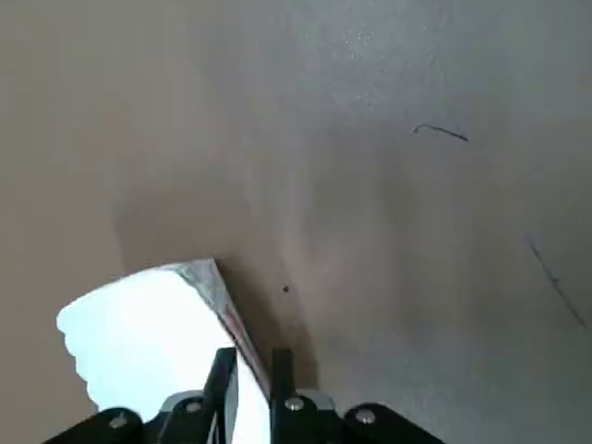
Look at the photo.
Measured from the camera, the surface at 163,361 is 17.0cm away.
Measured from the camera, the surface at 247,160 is 19.6cm away.
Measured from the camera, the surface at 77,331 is 17.8cm away.
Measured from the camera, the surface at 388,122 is 17.6cm away.
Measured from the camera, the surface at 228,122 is 19.5cm away.
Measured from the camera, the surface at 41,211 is 23.5cm away.
